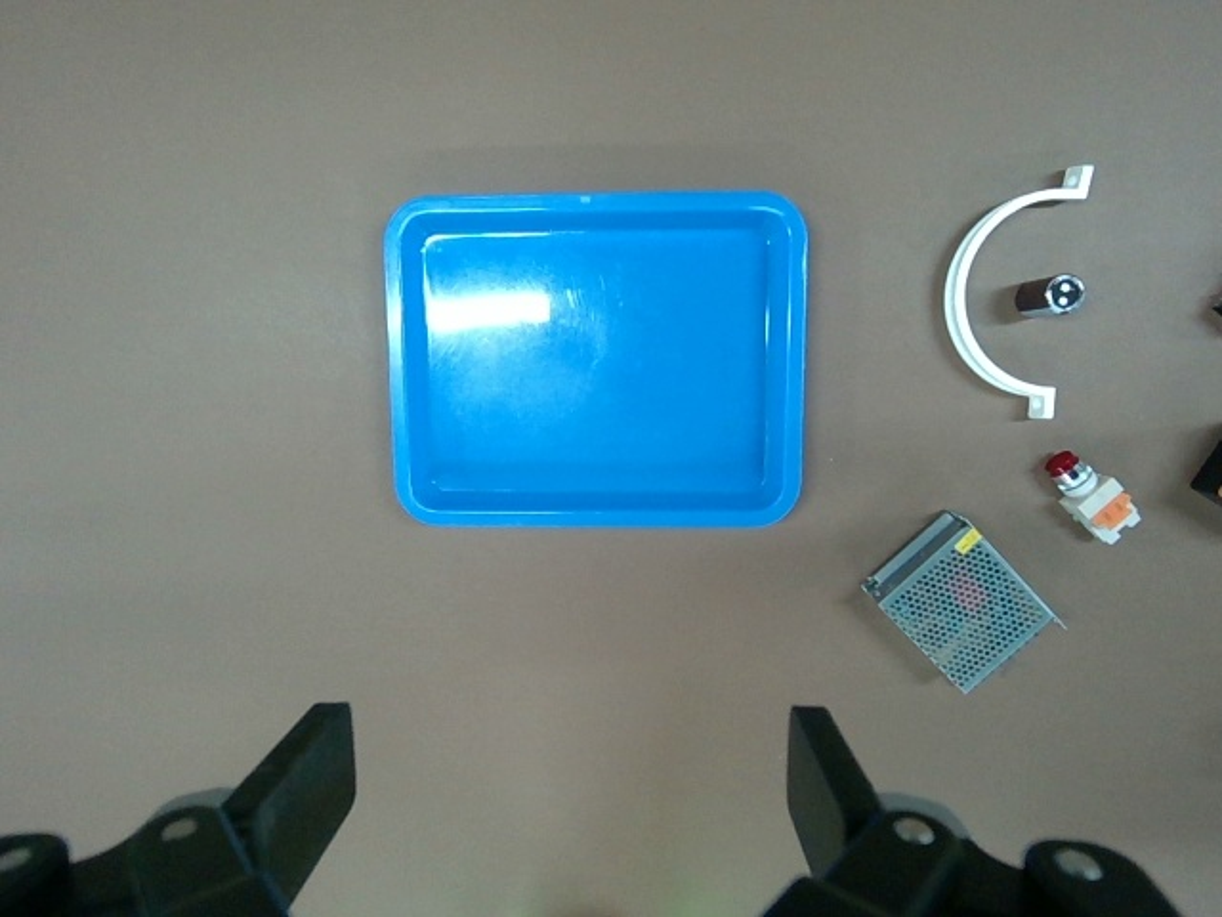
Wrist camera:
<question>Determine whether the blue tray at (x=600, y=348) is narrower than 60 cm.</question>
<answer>yes</answer>
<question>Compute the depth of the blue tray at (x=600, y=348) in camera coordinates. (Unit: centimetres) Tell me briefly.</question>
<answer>It's roughly 61.9 cm from the lens.</answer>
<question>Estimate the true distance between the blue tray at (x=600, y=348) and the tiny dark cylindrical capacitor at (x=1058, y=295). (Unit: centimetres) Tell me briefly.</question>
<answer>That's roughly 35.4 cm.</answer>
